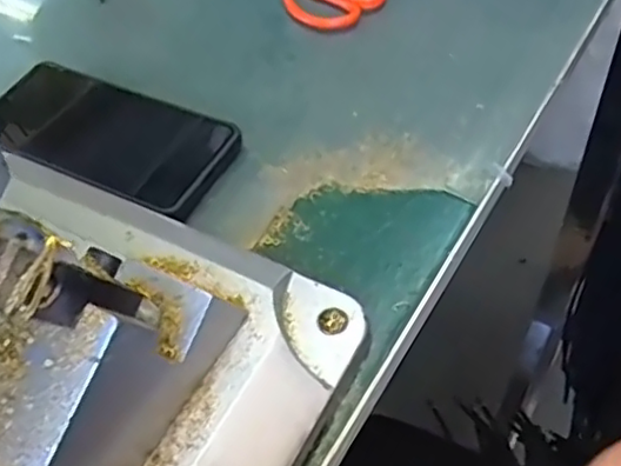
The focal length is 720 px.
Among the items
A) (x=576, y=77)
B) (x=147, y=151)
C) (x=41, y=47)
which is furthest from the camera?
(x=576, y=77)

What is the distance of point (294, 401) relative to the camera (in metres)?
0.31

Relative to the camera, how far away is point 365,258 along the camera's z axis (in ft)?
1.25

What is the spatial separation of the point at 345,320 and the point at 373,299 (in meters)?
0.03

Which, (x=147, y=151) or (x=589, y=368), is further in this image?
(x=589, y=368)

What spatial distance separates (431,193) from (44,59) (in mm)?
282

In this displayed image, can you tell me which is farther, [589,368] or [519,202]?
[519,202]

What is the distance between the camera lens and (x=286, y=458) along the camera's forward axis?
0.30 m

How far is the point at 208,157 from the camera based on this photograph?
1.377 ft

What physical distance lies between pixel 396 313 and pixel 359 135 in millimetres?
129

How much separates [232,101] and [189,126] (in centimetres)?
3.7

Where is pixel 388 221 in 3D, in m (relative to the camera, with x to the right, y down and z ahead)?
(0.043, -0.006, 0.396)

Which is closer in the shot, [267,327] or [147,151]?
[267,327]

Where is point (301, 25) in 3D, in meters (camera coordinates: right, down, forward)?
(-0.006, -0.149, 0.511)

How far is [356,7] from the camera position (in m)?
0.51

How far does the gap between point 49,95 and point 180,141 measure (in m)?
0.10

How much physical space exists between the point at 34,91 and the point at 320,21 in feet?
0.66

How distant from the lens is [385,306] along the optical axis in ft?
1.19

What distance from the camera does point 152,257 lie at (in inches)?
14.00

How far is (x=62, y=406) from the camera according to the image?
0.23 metres

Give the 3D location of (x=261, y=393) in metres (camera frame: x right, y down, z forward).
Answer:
(-0.021, 0.069, 0.310)

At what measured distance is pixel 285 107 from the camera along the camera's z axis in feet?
1.50

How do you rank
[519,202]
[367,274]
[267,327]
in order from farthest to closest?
1. [519,202]
2. [367,274]
3. [267,327]
